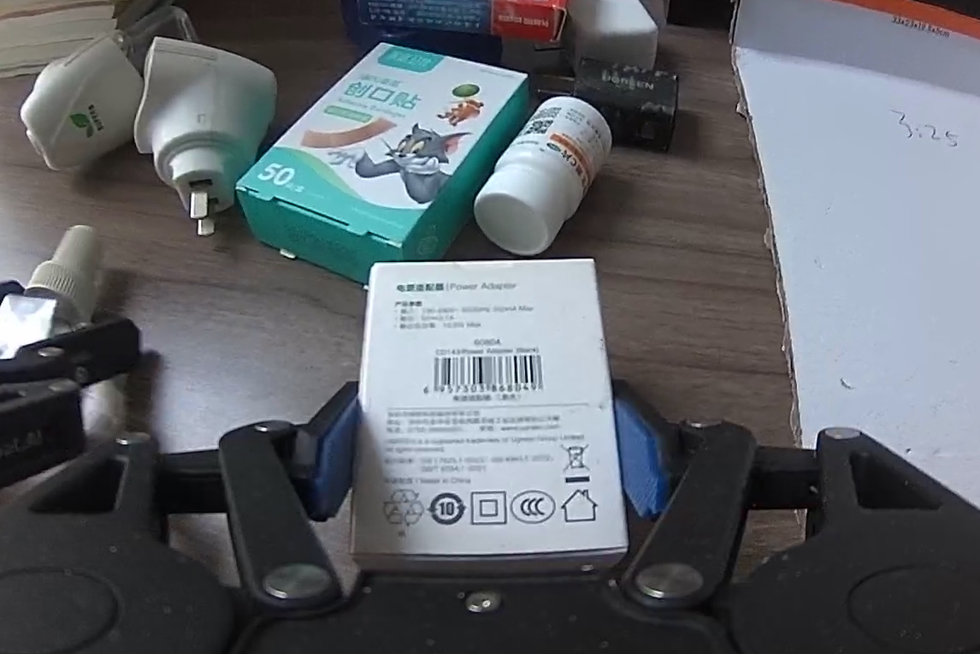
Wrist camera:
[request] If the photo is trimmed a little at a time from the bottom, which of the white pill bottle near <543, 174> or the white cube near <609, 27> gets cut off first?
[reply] The white pill bottle.
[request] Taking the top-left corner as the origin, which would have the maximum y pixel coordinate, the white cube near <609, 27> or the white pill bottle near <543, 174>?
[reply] The white pill bottle.
